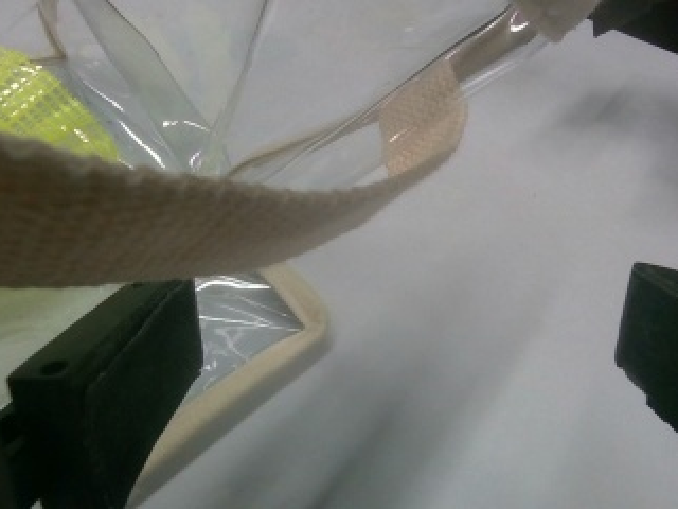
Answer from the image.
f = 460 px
farther from camera: pixel (x=251, y=253) than pixel (x=397, y=486)? no
What's the distance between pixel (x=397, y=486) and pixel (x=488, y=238) in cm? 13.0
Which of pixel (x=20, y=268) and pixel (x=488, y=238) is the camera farther from? pixel (x=488, y=238)
is pixel (x=20, y=62) closer than 30 cm to the camera yes
From the camera's point of view, is pixel (x=157, y=147) more than 10 cm away? yes
In the actual world, pixel (x=251, y=253) is how far from pixel (x=248, y=126) in cm? 21.6
Tell me the distance between the camera and pixel (x=248, y=126). [cm] 26.2
Measure the straight-line distance from pixel (x=20, y=268) to pixel (x=157, y=147). [cm] 20.6
